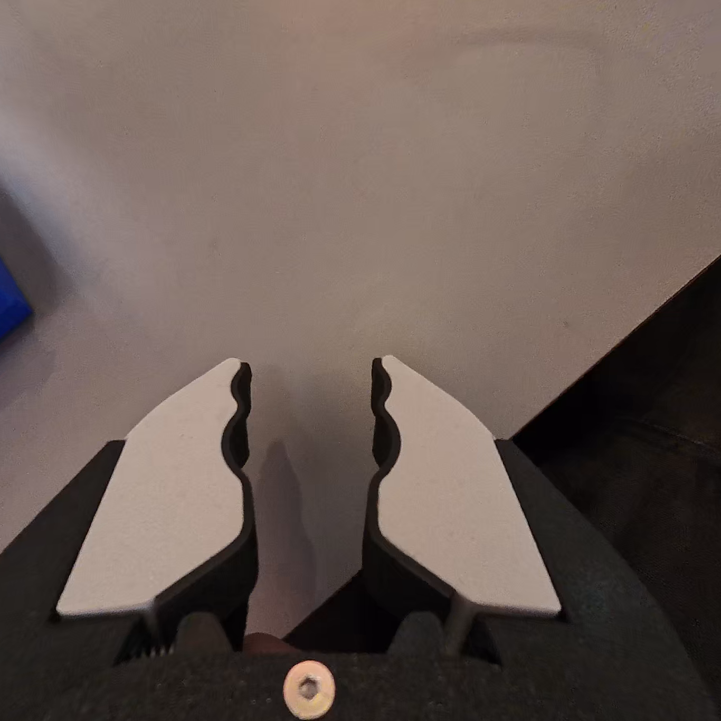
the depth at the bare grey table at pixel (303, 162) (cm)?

The depth is 22.1 cm.

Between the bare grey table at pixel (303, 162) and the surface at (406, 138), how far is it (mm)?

About 51 mm.

